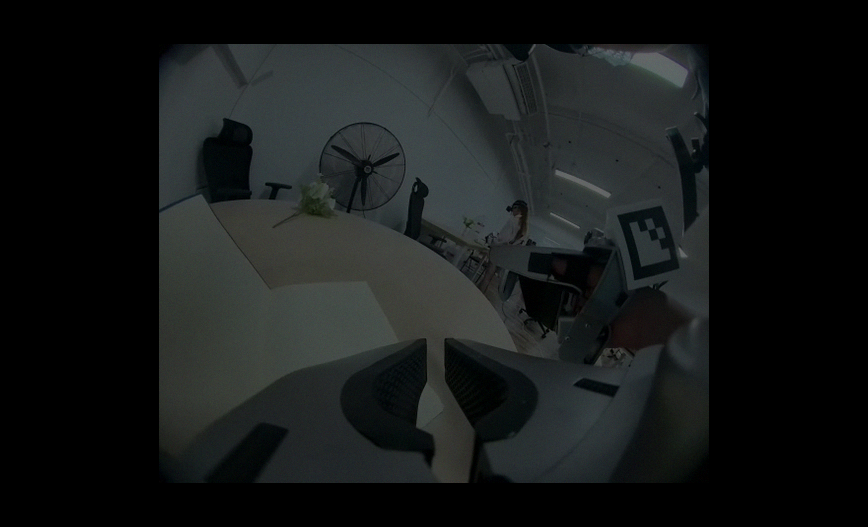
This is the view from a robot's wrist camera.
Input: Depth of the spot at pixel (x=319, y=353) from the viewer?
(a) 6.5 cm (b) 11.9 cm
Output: (b)
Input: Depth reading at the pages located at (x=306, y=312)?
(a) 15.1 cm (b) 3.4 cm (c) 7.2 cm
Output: (a)
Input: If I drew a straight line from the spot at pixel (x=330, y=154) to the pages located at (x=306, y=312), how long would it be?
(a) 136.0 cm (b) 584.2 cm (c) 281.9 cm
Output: (a)
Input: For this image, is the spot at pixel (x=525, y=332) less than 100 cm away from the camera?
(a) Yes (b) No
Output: (b)
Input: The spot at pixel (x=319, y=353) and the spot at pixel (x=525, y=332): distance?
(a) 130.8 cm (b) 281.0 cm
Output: (b)
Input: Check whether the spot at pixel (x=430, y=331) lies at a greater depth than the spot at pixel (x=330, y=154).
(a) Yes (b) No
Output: (b)
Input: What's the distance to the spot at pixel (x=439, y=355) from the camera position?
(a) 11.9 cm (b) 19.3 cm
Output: (b)
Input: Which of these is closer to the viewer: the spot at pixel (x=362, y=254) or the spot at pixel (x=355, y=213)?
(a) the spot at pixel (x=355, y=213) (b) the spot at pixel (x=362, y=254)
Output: (b)
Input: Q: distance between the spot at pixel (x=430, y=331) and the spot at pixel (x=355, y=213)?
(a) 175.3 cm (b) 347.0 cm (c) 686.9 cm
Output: (a)
